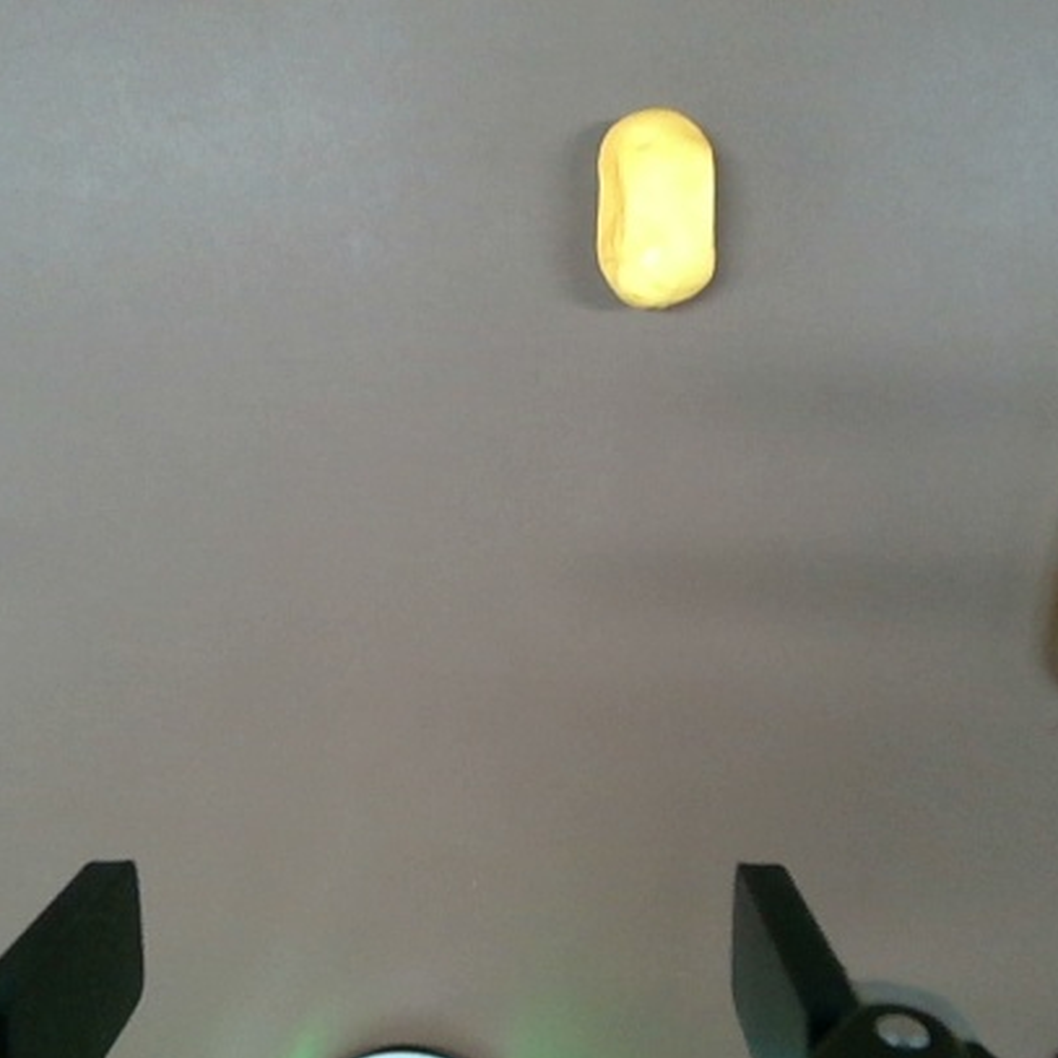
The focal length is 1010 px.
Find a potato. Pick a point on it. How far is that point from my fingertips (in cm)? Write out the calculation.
Where the fingertips would meet: at (438, 929), depth ~ 16.4 cm
Potato: at (656, 209), depth ~ 46.2 cm
Forward = object depth - fingertip depth = 46.2 - 16.4 = 29.8 cm
Right of the fingertips ~ 8.1 cm
Down from the fingertips ~ -21.8 cm
Distance = sqrt(forward**2 + right**2 + down**2) = sqrt(29.8**2 + 8.1**2 + (-21.8)**2) = 37.8 cm
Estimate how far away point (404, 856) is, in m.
0.622
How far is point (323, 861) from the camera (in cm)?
62.6
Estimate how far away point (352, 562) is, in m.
0.569
